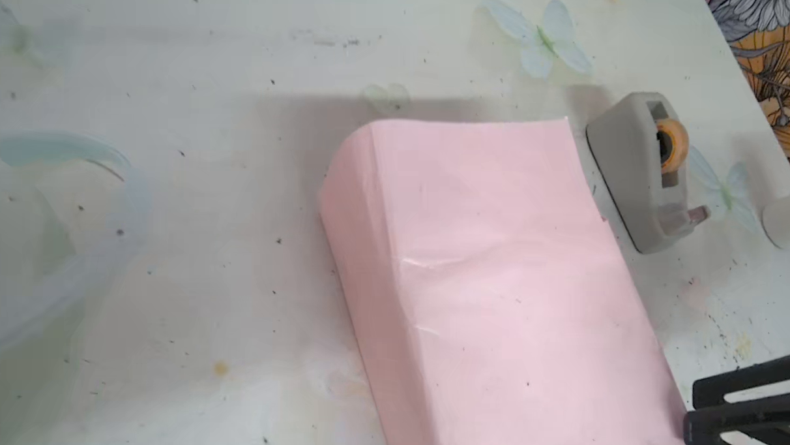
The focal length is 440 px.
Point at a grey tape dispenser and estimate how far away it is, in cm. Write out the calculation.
Pixel: (640, 171)
Endpoints: (620, 100), (682, 237)
Size in the image = sqrt((682 - 620)**2 + (237 - 100)**2) = 150 px
Real size ~ 11.5 cm
Depth = focal length * real size / size in the image = 440 * 11.5 / 150 = 33.7 cm
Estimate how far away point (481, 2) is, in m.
0.39
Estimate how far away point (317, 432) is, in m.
0.22
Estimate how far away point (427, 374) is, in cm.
17.6
